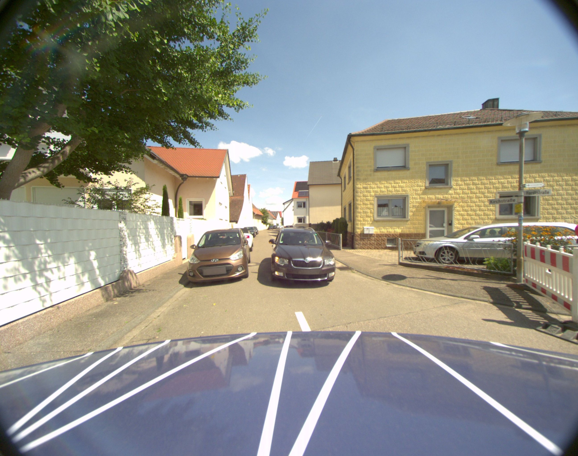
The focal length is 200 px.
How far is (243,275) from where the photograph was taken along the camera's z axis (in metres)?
5.66

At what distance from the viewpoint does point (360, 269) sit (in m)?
7.81

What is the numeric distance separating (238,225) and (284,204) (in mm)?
27580

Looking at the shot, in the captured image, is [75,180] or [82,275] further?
[75,180]

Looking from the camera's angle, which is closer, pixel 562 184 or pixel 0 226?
pixel 0 226

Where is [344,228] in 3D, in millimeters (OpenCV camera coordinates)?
(3657, -129, 13539)

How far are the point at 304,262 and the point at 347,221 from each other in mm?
11777

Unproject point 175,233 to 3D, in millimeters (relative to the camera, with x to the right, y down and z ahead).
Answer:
(-4791, 156, 8497)

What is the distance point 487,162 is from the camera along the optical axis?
10.8 metres

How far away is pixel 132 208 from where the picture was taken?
10.2 meters

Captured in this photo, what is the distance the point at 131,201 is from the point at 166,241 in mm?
3722

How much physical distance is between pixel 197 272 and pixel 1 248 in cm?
305

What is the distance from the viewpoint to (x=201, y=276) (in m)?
4.99

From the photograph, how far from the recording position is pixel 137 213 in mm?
9010

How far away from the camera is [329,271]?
5292mm

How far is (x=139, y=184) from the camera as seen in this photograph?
10520 mm

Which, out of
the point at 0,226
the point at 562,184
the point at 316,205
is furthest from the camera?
the point at 316,205

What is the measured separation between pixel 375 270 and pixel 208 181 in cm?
1271

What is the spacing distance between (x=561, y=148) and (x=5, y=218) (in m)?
19.4

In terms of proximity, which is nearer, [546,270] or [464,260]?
[546,270]

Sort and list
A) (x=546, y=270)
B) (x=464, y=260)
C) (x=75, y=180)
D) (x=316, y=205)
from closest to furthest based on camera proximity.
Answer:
1. (x=546, y=270)
2. (x=75, y=180)
3. (x=464, y=260)
4. (x=316, y=205)

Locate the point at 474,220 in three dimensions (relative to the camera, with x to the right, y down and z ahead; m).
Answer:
(9.94, -0.52, 10.95)

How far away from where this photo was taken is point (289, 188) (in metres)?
40.5
